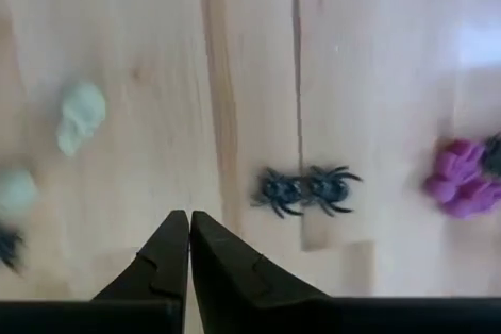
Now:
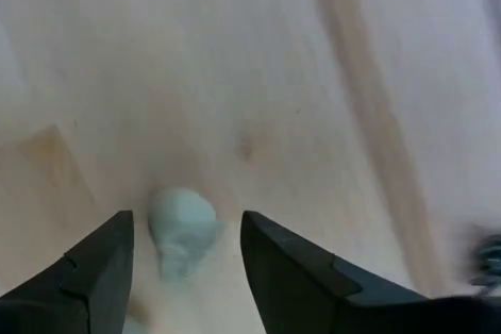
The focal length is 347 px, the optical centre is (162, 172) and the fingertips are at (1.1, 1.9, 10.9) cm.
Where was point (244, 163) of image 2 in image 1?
[133, 82]
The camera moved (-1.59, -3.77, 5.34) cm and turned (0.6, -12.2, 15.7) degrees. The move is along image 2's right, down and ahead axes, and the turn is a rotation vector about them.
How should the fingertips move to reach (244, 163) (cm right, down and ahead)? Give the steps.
Match in image 1: (133, 82)
Lens distortion: small
With the camera's turn undone = (133, 82) rotated by (-0.6, 12.2, -15.7) degrees = (183, 87)
Shift in y = 87 - 163 = -76 px
Pixels from centre = 87 - 172 = -85 px
Depth = (focal length · move down - pixels from centre · move ahead) / shift = (347 · (-3.77) - (-85) · 5.34) / (-76) = (-1308.19 - (-453.9)) / (-76) = -854.29 / (-76) = 11.2 cm
Right of the camera = (x - centre x) · depth / focal length = (244 - 162) · 11.2 / 347 = 2.6 cm
Down from the camera = (y - centre y) · depth / focal length = (163 - 172) · 11.2 / 347 = -0.3 cm
From the fingertips = (right, down, depth) - fingertips = (2.6, -0.3, 11.2) - (1.1, 1.9, 10.9) = (1.5, -2.2, 0.3) cm
Between the fingers? no
